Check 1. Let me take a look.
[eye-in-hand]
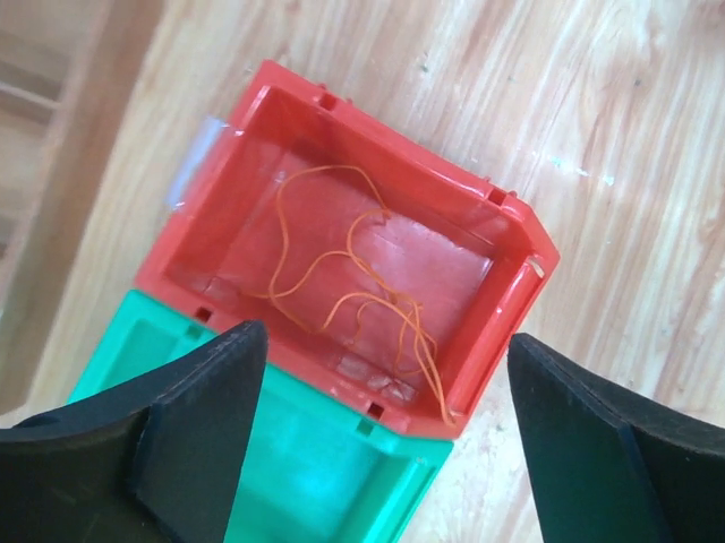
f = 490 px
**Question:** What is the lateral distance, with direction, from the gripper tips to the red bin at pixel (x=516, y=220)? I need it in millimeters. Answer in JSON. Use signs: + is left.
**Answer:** {"left_mm": -58}

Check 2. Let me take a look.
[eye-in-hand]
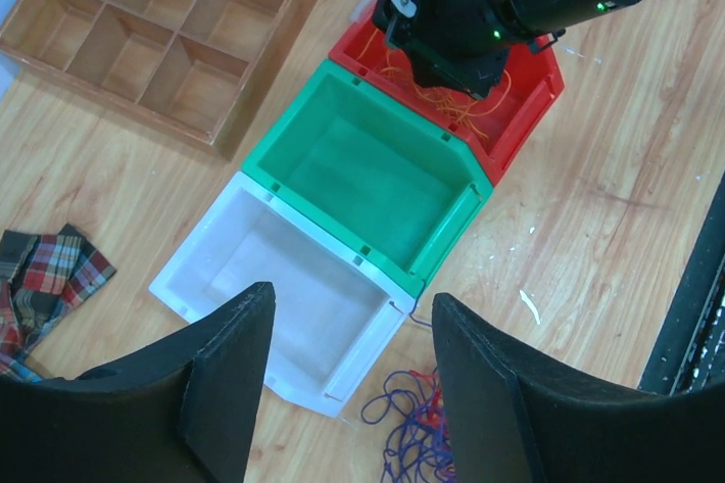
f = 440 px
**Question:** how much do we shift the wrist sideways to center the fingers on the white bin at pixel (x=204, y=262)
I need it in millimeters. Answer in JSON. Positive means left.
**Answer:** {"left_mm": 133}

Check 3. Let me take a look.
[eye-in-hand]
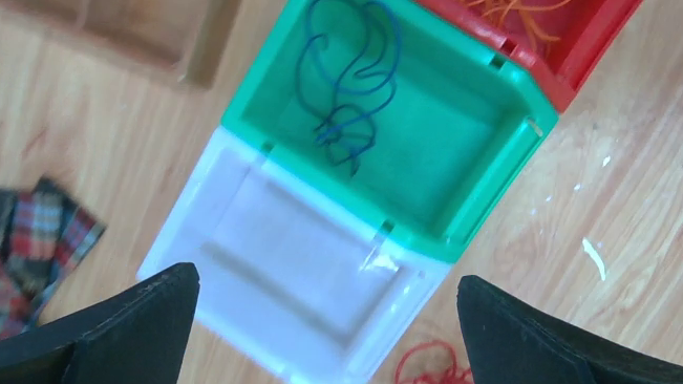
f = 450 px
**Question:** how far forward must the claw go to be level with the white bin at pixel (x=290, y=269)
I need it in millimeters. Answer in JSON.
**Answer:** {"answer_mm": 127}

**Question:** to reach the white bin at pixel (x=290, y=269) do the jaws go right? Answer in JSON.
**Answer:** {"answer": false}

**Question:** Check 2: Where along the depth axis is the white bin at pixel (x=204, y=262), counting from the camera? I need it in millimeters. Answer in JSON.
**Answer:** {"answer_mm": 386}

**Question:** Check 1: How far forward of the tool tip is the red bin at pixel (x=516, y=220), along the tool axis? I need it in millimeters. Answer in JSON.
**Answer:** {"answer_mm": 85}

